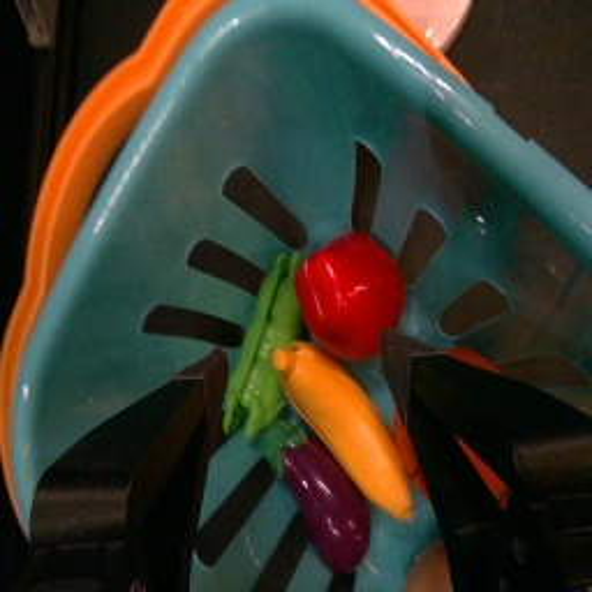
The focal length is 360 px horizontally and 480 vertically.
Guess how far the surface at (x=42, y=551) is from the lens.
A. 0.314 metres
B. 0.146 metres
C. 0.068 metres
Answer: C. 0.068 metres
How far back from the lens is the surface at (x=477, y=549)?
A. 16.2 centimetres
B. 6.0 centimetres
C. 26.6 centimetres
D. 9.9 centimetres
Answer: D. 9.9 centimetres
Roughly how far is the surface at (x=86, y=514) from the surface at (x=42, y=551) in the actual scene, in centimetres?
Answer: 1.0 centimetres
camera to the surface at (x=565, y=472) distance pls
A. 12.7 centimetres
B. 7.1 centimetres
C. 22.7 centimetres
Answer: B. 7.1 centimetres
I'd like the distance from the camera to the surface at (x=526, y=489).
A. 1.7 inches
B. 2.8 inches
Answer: B. 2.8 inches
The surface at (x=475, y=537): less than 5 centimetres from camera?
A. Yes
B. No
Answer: B. No
